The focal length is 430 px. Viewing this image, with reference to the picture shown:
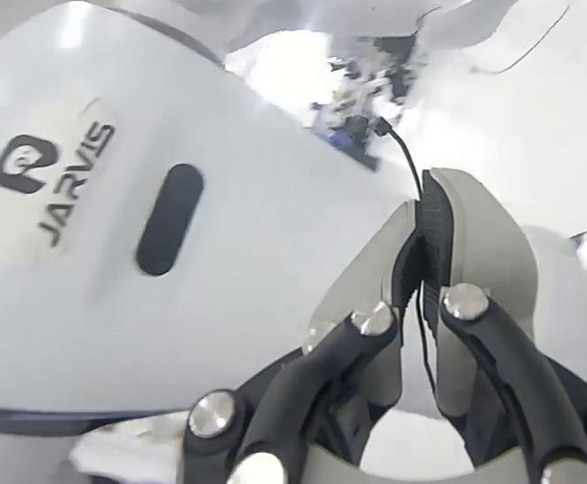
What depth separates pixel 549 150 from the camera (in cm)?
158.6

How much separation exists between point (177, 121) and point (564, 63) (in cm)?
196.5

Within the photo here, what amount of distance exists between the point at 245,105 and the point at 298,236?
0.363ft

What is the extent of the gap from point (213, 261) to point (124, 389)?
0.099m

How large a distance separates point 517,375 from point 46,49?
0.364 m

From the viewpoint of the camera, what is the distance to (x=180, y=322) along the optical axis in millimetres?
306

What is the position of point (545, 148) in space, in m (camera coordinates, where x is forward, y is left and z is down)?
(1.616, -1.089, -0.407)

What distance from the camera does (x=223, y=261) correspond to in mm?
313

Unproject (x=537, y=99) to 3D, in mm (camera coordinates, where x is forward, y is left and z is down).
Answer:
(1767, -1163, -689)

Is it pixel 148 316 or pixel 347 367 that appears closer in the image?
pixel 347 367

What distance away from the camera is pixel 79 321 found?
11.48 inches

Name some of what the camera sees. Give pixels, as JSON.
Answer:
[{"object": "zip tie", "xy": [409, 154]}]

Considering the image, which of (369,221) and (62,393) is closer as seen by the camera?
(62,393)

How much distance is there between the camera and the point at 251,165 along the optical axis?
0.327m

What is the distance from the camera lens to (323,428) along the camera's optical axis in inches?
3.06

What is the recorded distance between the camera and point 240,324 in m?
0.315

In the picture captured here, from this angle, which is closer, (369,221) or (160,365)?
(160,365)

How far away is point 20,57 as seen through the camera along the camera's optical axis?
319 mm
